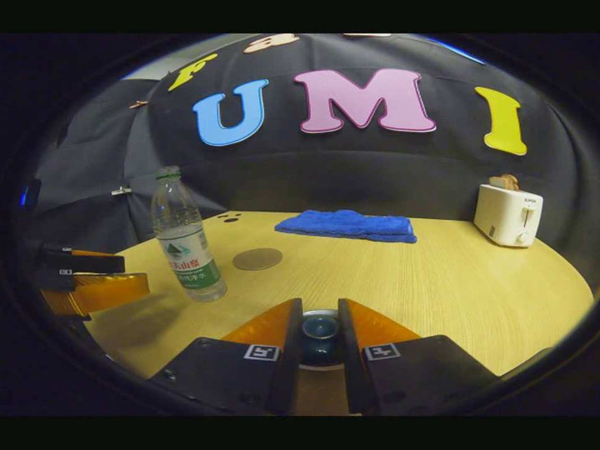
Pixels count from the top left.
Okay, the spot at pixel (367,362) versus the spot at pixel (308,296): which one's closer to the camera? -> The spot at pixel (367,362)
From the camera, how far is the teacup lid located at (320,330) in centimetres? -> 10.6cm
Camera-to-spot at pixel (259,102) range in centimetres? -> 54.5cm
